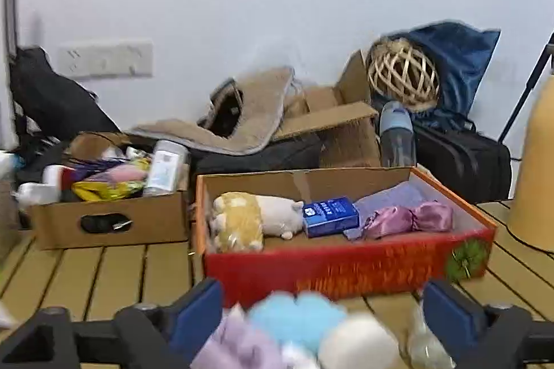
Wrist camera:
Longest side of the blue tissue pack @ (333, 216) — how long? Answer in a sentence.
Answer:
I'd say 0.073m.
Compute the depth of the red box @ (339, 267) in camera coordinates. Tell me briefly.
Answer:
Maybe 0.415m.
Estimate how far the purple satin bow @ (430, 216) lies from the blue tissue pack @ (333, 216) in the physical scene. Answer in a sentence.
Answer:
I get 0.130m.
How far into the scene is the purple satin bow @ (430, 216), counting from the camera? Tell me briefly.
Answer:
Somewhere near 0.537m.
